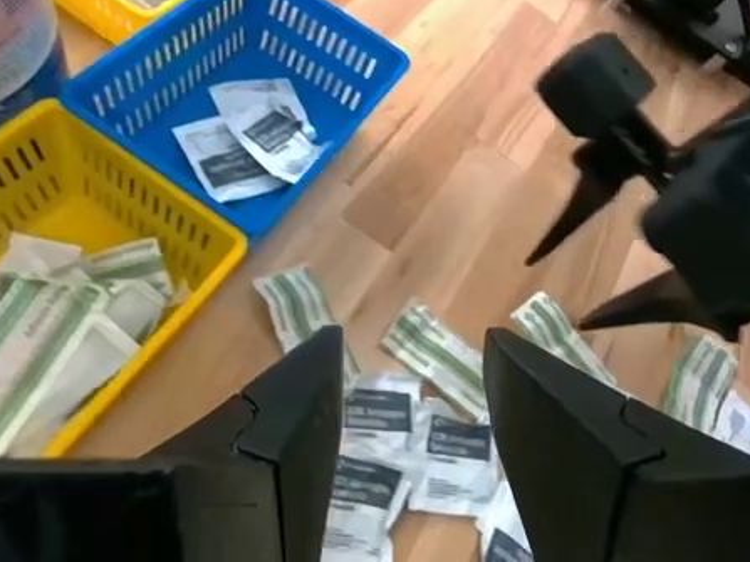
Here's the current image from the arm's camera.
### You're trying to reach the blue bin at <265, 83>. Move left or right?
left

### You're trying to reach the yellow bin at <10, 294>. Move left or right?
left

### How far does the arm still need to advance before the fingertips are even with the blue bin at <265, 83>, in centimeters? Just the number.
25.8

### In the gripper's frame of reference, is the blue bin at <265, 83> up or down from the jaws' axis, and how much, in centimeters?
up: 4.6

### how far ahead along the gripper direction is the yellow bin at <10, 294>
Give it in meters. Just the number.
0.102

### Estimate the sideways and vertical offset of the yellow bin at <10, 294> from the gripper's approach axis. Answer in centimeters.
left: 15.3, down: 3.0

